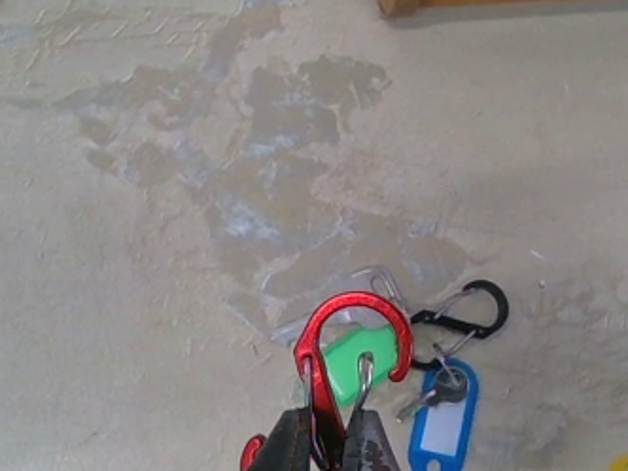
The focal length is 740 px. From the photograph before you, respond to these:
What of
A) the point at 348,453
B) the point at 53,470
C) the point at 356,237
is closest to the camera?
the point at 348,453

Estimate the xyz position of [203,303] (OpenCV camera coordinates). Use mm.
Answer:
(-42, 27, 287)

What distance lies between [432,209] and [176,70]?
4.68 inches

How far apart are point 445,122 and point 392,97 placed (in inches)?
0.98

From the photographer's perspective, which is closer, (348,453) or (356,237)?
(348,453)

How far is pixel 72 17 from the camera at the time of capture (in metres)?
0.315

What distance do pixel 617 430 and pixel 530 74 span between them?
0.159 m

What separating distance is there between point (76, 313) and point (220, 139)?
0.089 metres

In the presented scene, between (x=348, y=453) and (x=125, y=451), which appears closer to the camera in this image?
(x=348, y=453)

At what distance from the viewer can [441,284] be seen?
11.72 inches

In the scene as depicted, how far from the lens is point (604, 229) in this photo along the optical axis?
0.311 m

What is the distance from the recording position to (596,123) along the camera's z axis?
324mm

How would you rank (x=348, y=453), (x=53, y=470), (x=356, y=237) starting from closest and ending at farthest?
(x=348, y=453) < (x=53, y=470) < (x=356, y=237)

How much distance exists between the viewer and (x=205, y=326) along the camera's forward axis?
11.23 inches

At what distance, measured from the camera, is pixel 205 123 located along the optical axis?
1.009 ft

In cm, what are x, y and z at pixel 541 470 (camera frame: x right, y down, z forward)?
(9.1, 9.3, 28.0)

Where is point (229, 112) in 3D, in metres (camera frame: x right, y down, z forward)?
(-0.034, -0.050, 0.310)

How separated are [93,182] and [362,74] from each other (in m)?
0.119

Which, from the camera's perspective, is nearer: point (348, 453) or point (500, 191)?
point (348, 453)

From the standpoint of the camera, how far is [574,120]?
32.3cm

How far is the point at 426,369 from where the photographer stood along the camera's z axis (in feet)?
0.930

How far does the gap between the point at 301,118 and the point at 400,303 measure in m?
0.087

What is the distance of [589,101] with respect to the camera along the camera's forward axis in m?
0.326
